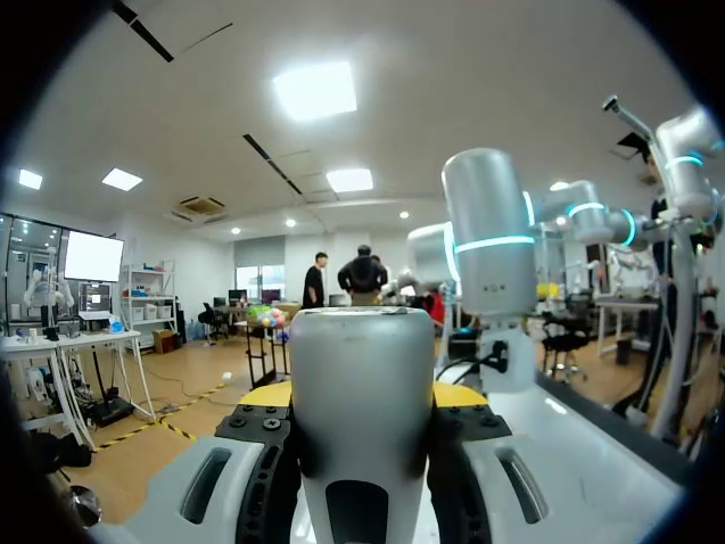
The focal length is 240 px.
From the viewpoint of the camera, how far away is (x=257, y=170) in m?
2.737

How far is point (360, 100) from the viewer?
5.671 ft

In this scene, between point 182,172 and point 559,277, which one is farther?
point 559,277

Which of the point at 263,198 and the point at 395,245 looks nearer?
the point at 263,198

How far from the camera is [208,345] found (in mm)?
3949

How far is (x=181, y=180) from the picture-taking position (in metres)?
2.423

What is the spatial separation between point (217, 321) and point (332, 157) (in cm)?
397.7

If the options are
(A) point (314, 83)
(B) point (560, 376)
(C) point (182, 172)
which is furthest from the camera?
(C) point (182, 172)

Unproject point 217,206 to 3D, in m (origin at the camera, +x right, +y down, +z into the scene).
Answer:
(-2.556, -1.176, 3.612)

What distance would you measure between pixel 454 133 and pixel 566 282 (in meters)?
3.864

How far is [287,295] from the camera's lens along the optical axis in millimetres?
5093

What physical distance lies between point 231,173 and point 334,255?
112.40 inches

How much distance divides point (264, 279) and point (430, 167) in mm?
4166

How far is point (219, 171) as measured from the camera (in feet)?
8.273

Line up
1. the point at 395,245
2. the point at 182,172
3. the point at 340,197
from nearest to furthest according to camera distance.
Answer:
1. the point at 182,172
2. the point at 340,197
3. the point at 395,245

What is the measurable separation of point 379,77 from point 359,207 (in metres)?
2.862

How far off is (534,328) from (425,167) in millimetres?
2907

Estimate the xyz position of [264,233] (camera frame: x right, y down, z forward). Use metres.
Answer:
(-2.263, -0.893, 5.223)

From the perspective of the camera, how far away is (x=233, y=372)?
8.594ft

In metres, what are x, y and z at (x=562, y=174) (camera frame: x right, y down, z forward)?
(3.032, -1.528, 2.499)

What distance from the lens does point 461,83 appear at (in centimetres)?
142.0

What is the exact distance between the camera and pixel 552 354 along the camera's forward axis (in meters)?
2.311

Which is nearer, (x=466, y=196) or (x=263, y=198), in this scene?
(x=466, y=196)
